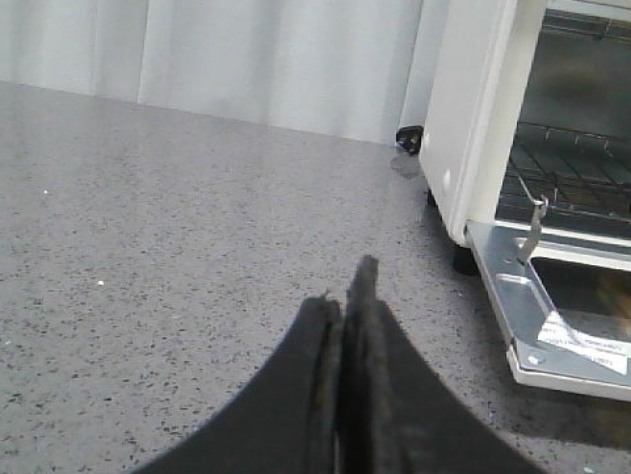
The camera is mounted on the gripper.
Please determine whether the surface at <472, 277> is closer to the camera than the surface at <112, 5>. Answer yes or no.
yes
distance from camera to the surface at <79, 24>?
74.2 cm
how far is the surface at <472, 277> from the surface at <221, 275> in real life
16.8 cm
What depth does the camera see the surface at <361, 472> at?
8.7 cm
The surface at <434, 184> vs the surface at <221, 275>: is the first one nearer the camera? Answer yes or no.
no
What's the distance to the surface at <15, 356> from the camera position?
28.5 cm
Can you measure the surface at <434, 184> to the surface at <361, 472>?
40.5 cm
